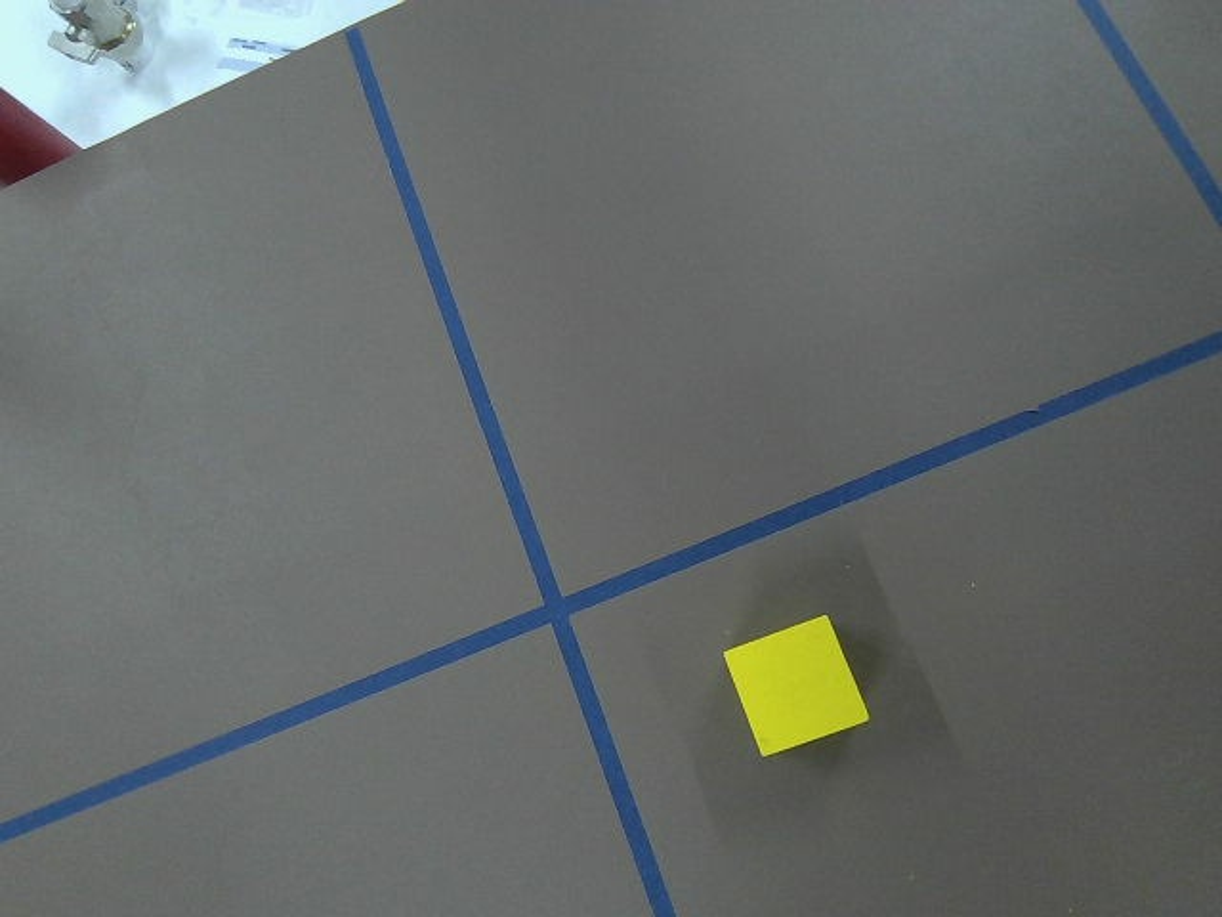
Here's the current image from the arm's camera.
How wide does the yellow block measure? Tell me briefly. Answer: The yellow block measures 1.9 inches across.
